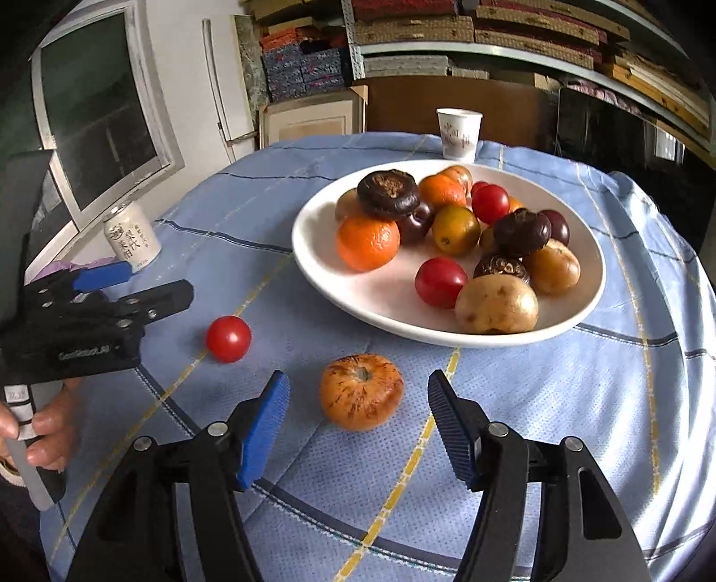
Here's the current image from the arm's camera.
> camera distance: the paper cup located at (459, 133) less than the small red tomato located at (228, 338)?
Nope
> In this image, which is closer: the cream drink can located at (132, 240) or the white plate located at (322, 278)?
The white plate
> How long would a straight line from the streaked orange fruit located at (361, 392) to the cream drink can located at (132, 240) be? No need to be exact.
About 336 millimeters
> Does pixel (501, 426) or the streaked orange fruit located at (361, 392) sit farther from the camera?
The streaked orange fruit located at (361, 392)
